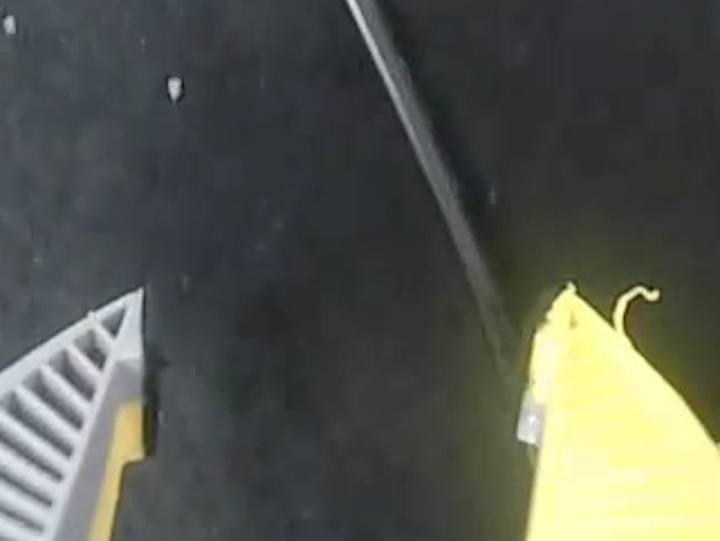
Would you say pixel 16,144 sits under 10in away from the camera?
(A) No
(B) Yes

B

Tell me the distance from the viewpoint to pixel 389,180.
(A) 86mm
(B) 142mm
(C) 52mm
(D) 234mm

B

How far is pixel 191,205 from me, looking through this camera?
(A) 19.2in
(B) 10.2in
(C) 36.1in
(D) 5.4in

D

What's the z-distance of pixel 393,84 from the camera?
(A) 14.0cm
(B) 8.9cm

A

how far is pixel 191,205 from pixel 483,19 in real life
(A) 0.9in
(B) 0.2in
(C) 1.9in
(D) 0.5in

C

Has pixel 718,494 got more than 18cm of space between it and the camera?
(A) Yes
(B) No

B

